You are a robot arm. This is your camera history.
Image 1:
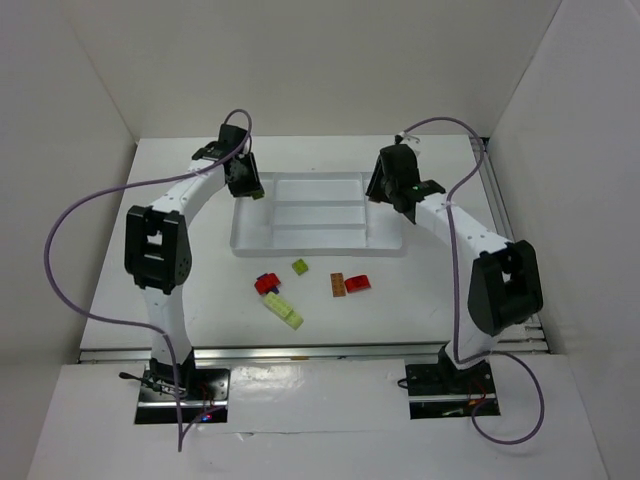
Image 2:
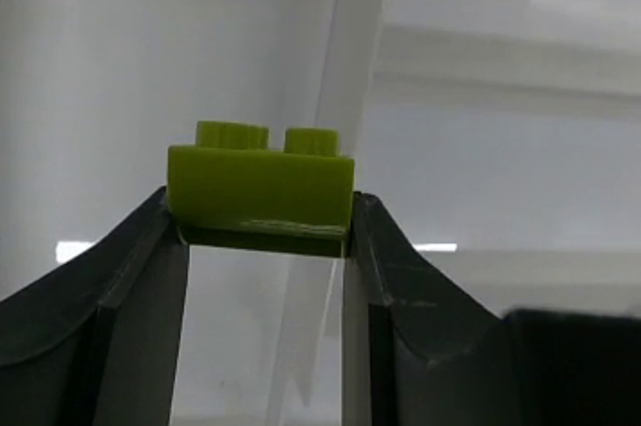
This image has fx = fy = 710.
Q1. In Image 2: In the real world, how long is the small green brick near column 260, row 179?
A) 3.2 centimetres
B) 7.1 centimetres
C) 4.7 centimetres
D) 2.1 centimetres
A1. A

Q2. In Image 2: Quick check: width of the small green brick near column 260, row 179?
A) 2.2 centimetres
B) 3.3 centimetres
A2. A

